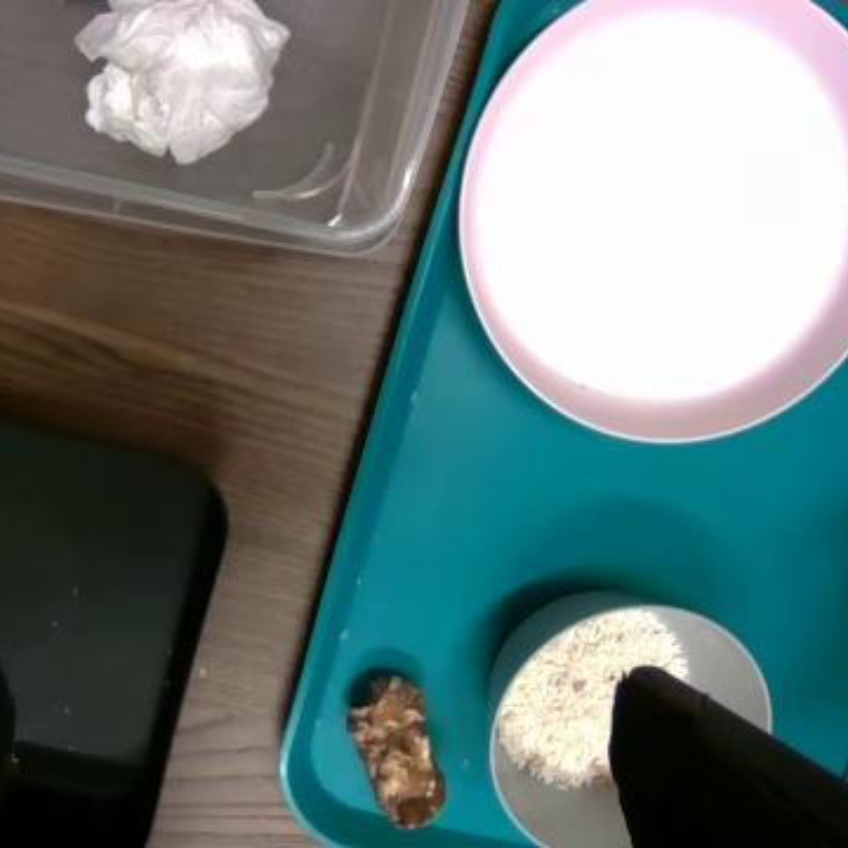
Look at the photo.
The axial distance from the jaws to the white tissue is 23.1 cm.
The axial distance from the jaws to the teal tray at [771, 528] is 22.8 cm.
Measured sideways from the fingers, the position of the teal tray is 21.4 cm to the right.
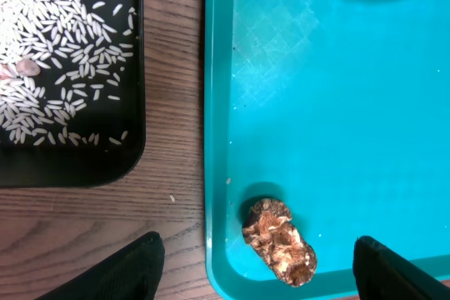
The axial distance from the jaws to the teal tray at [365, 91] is 12.4 cm.
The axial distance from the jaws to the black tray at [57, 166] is 5.4 cm.
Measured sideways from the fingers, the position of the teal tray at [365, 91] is 7.7 cm to the right.
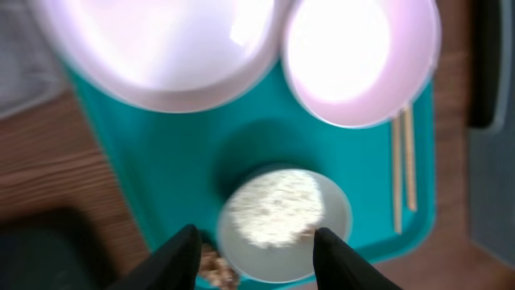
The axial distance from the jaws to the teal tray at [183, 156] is 15.2 cm.
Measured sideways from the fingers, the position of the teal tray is 7.2 cm to the left.
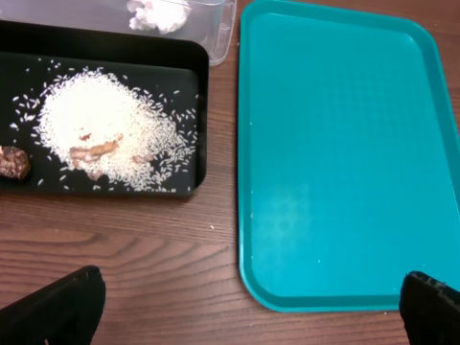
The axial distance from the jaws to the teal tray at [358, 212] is 24.5 cm.
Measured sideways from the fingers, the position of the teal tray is 12.6 cm to the right.
